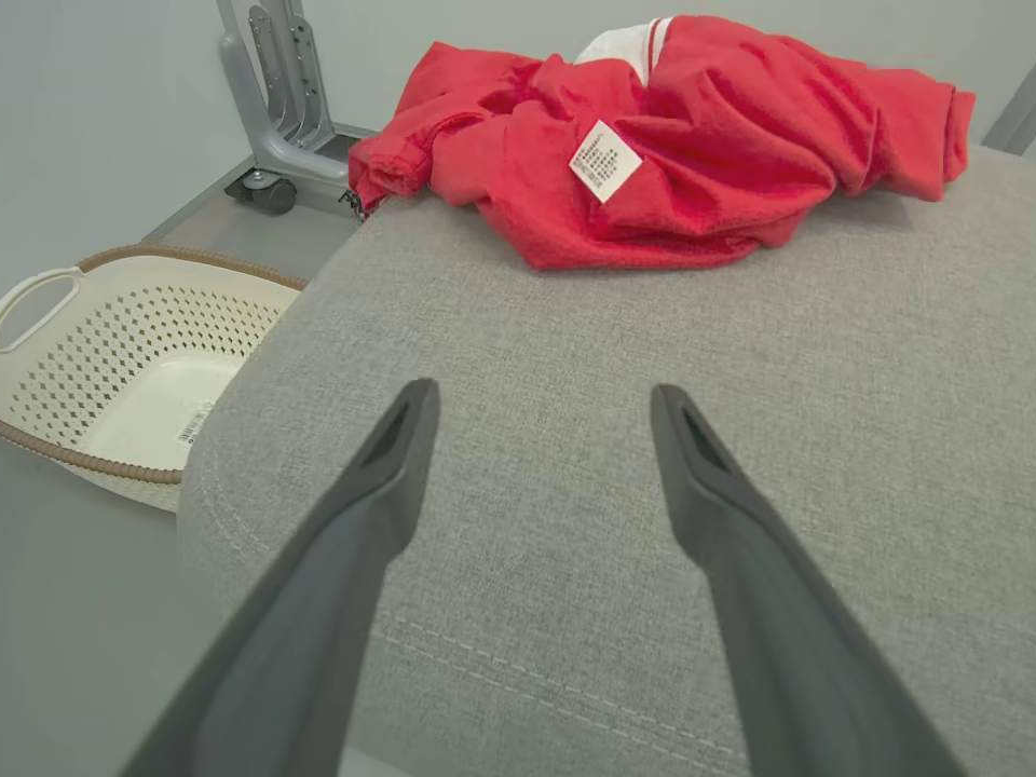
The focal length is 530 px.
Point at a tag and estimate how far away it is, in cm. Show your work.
Pixel: (604, 160)
Endpoints: (583, 142), (623, 182)
Span in the image = sqrt((623 - 583)^2 + (182 - 142)^2) = 57 px
Actual span ≈ 2.7 cm
Depth = focal length * actual span / span in the image = 530 * 2.7 / 57 = 25.1 cm
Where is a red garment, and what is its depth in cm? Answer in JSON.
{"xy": [763, 125], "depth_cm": 22.8}
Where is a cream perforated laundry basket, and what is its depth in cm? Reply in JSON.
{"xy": [96, 392], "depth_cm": 55.4}
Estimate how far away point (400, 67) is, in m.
0.75
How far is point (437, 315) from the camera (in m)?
0.24
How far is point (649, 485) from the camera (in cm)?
19.2
